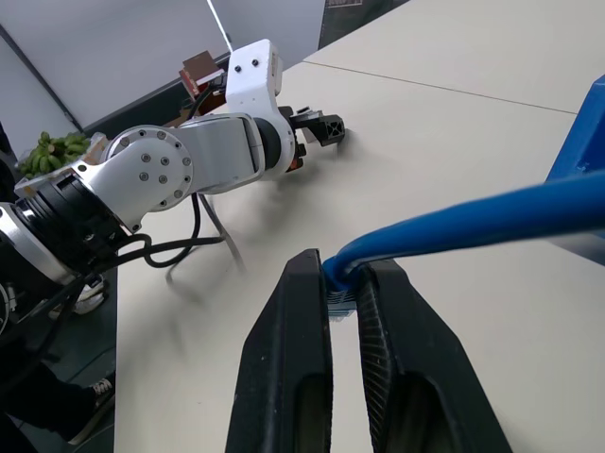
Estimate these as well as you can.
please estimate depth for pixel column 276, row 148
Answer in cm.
About 31.2 cm
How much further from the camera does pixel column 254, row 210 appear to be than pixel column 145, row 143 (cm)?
About 11.9 cm
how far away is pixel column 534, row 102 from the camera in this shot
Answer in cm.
About 30.3 cm
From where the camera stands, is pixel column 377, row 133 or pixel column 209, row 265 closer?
Pixel column 209, row 265
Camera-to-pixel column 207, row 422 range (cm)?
About 20.9 cm
